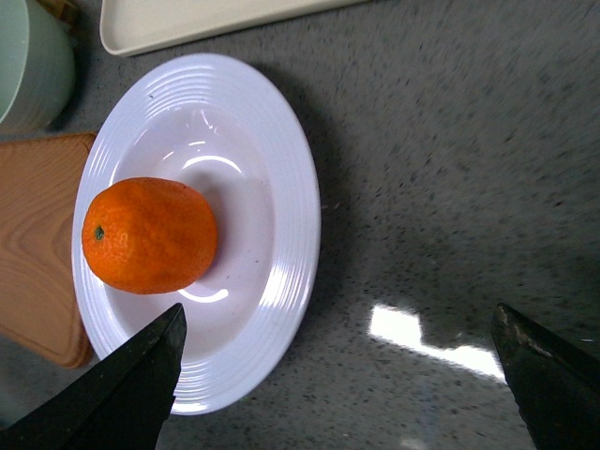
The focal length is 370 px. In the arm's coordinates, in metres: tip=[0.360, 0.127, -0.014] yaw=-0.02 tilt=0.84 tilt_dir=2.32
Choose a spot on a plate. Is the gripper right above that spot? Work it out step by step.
Plate: pixel (204, 124)
Spot straight below the gripper: (442, 285)
Offset right in the picture ≈ -0.145 m
Offset up in the picture ≈ 0.097 m
Picture right, in the arm's axes = (cos(yaw), sin(yaw)) = (cos(-0.02), sin(-0.02)) = (1.000, -0.020)
Picture up, in the arm's axes = (-sin(yaw), cos(yaw)) = (0.020, 1.000)
Move = offset right * picture right + offset up * picture up = -0.145 * (1.000, -0.020) + 0.097 * (0.020, 1.000) = (-0.143, 0.100) m
Goal = tip + move = (0.360, 0.127) + (-0.143, 0.100) = (0.217, 0.227) m
Distance to move = sqrt((-0.143)^2 + 0.100^2) = 0.174 m
Lined up (within 0.02 m)? 0.174 >= 0.02, so no
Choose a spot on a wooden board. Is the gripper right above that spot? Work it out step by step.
Wooden board: pixel (42, 169)
Spot straight below the gripper: (442, 285)
Offset right in the picture ≈ -0.375 m
Offset up in the picture ≈ 0.091 m
Picture right, in the arm's axes = (cos(yaw), sin(yaw)) = (cos(-0.02), sin(-0.02)) = (1.000, -0.020)
Picture up, in the arm's axes = (-sin(yaw), cos(yaw)) = (0.020, 1.000)
Move = offset right * picture right + offset up * picture up = -0.375 * (1.000, -0.020) + 0.091 * (0.020, 1.000) = (-0.373, 0.099) m
Goal = tip + move = (0.360, 0.127) + (-0.373, 0.099) = (-0.013, 0.226) m
Distance to move = sqrt((-0.373)^2 + 0.099^2) = 0.386 m
Lined up (within 0.02 m)? 0.386 >= 0.02, so no
